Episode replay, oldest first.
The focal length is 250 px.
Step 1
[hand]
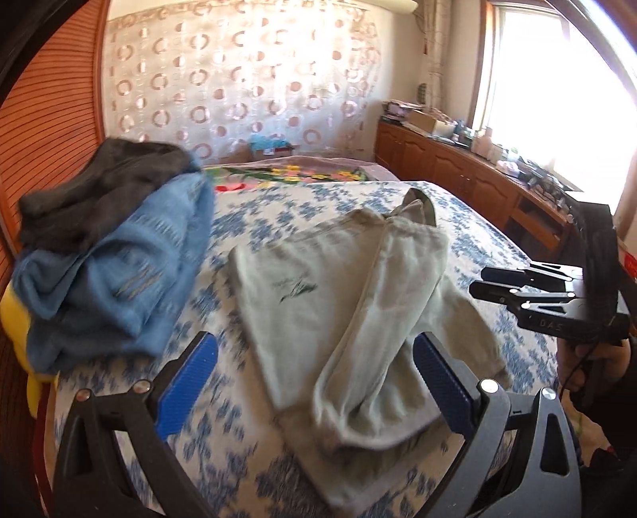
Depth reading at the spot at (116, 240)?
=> 12.8 centimeters
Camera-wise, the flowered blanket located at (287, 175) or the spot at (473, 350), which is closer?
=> the spot at (473, 350)
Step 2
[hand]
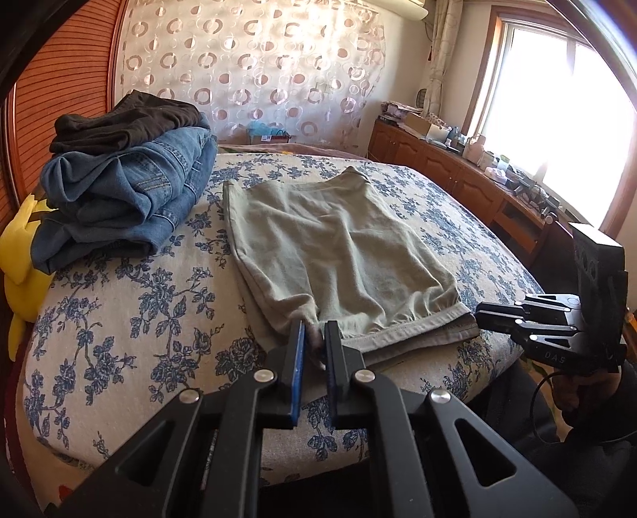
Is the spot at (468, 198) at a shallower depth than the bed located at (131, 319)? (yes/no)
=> no
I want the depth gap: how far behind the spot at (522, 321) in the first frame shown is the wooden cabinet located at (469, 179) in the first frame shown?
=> 114.5 centimeters
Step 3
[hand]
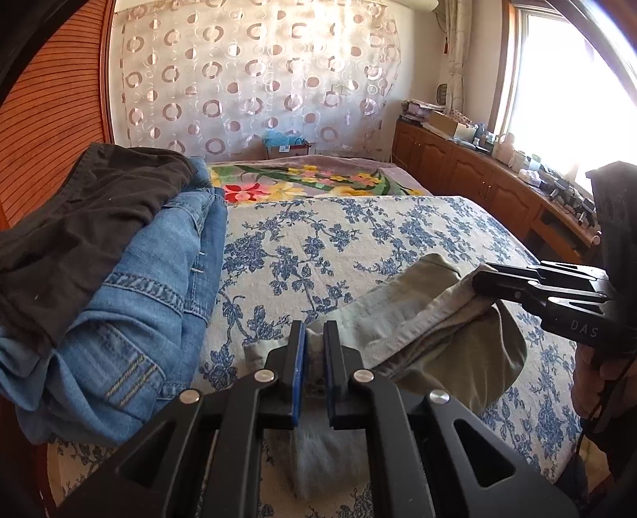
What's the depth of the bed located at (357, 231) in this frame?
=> 31.4 centimeters
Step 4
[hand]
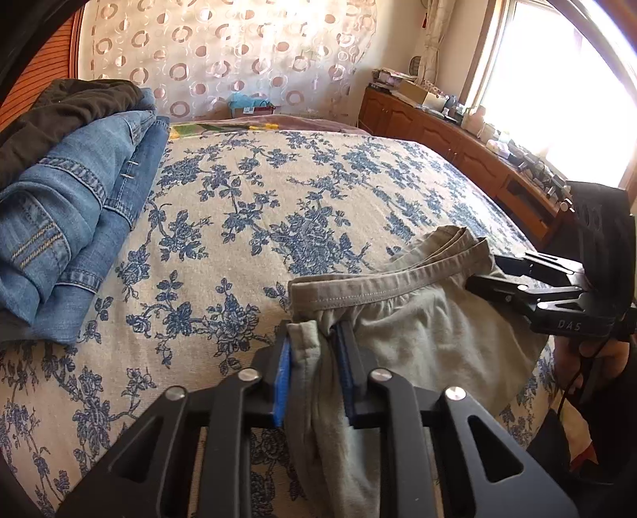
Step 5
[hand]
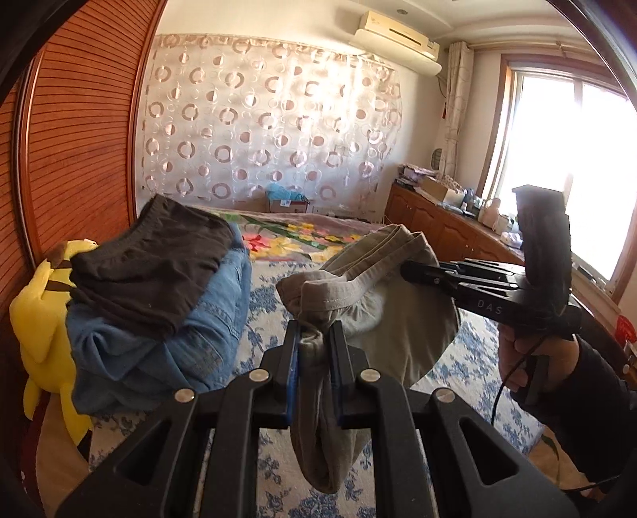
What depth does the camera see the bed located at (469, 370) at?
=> 29.7 centimeters
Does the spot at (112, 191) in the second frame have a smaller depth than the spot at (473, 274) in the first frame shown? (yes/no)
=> yes
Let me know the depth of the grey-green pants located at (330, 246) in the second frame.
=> 23.4 centimeters
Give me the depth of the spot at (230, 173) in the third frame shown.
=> 108.6 centimeters
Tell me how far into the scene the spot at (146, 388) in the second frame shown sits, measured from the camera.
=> 11.3 centimeters
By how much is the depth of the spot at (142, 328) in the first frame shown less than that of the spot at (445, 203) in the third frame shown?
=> 27.7 centimeters
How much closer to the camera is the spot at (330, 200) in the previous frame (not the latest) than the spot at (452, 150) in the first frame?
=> 111.1 centimeters
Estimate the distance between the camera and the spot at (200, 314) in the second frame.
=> 16.7 centimeters
